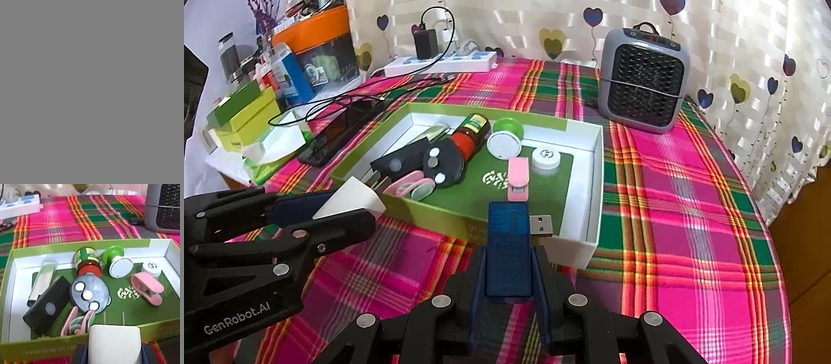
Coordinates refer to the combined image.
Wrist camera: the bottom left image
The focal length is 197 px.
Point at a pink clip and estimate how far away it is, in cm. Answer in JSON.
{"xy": [146, 287], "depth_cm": 23.9}
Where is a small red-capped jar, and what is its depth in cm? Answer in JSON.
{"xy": [87, 262], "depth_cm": 23.2}
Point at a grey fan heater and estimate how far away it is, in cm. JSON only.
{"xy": [172, 201], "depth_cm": 32.0}
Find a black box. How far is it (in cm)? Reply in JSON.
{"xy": [46, 310], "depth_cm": 18.7}
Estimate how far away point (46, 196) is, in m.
0.48
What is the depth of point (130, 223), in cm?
39.6
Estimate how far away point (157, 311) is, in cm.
23.1
